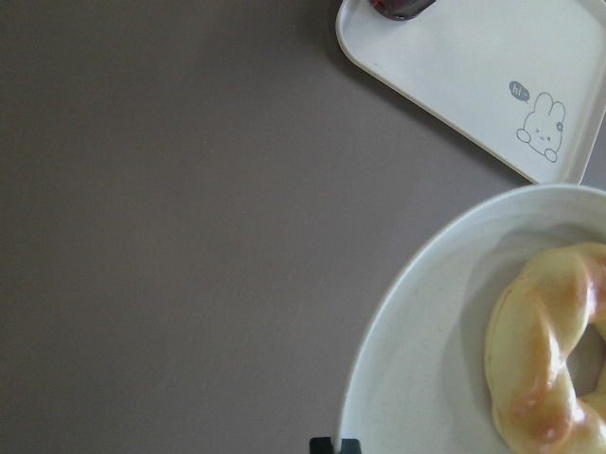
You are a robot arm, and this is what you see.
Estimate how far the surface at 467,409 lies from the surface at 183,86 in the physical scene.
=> 28.3 centimetres
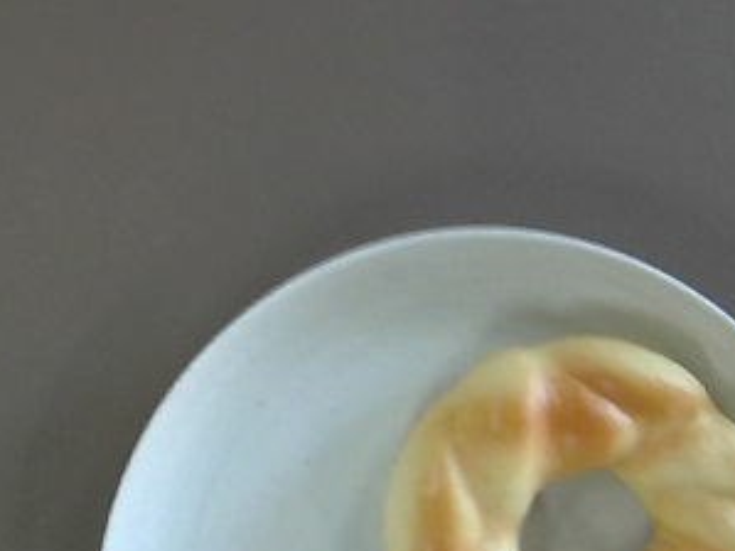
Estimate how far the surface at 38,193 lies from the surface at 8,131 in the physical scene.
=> 2.0 centimetres
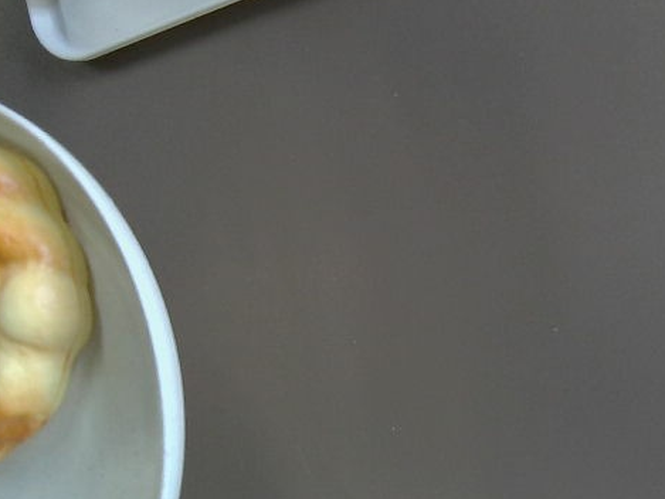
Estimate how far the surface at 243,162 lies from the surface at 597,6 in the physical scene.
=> 21.0 centimetres
